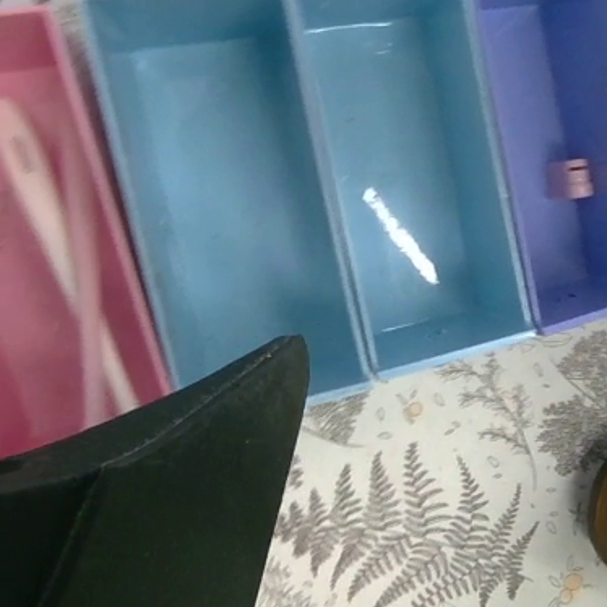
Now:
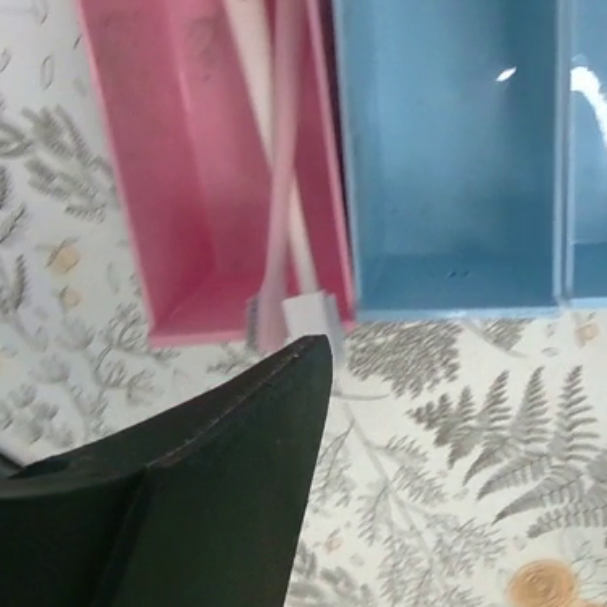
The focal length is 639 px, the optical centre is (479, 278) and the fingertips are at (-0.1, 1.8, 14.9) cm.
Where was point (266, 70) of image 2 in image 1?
[61, 228]
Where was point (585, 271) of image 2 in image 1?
[387, 347]
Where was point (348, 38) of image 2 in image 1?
[135, 188]
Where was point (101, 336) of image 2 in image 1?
out of view
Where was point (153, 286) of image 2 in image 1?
out of view
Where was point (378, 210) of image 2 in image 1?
[193, 338]
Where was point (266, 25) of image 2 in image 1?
[56, 190]
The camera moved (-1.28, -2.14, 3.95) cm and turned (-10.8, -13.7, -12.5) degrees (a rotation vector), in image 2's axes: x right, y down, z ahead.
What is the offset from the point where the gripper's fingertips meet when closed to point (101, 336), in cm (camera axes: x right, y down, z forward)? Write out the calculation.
In image 1: out of view, so can't triangulate
Depth ≈ 30.0 cm
Right of the camera ≈ -18.0 cm
Down from the camera ≈ 2.8 cm
From the fingertips = (right, down, depth) − fingertips = (-18.0, 2.8, 30.0) − (-0.1, 1.8, 14.9) = (-17.9, 1.0, 15.1) cm
Is that point where the fingertips would close? no
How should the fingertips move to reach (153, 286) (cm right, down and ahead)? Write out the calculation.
In image 1: out of view, so can't triangulate
Depth ≈ 22.6 cm
Right of the camera = (x − centre x) × depth ÷ focal length = (153 − 479) × 22.6 ÷ 639 = -11.5 cm
Down from the camera = (y − centre y) × depth ÷ focal length = (286 − 278) × 22.6 ÷ 639 = 0.3 cm
From the fingertips = (right, down, depth) − fingertips = (-11.5, 0.3, 22.6) − (-0.1, 1.8, 14.9) = (-11.4, -1.5, 7.7) cm
Is that point where the fingertips would close? no
